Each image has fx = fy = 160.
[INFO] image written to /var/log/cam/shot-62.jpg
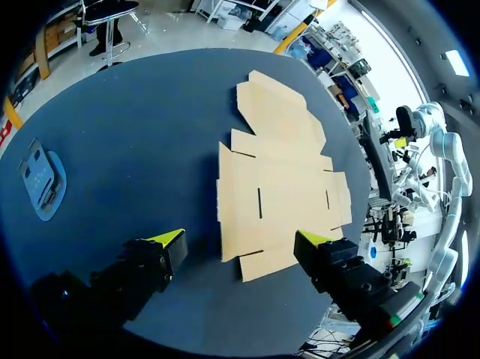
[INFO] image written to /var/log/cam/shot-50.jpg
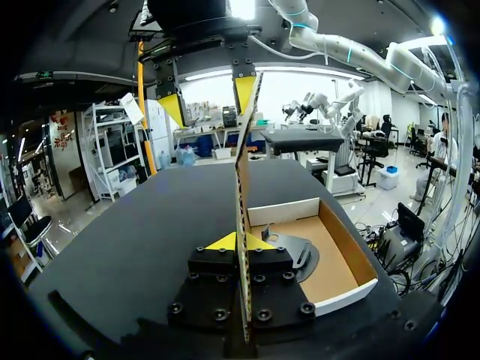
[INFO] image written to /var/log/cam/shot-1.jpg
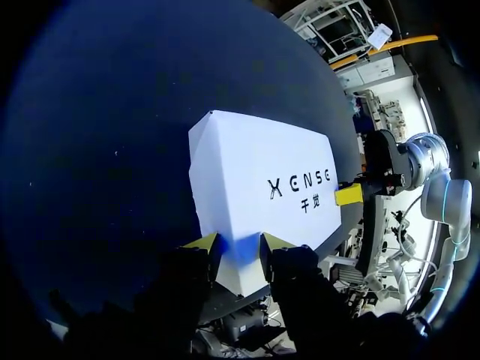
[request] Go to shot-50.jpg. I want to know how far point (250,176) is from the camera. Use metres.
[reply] 0.54 m.
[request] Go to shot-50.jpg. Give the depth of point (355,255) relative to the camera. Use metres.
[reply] 0.14 m.
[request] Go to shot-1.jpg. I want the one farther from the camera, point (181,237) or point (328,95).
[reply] Point (328,95).
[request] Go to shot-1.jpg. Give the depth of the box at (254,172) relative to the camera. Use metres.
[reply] 0.11 m.
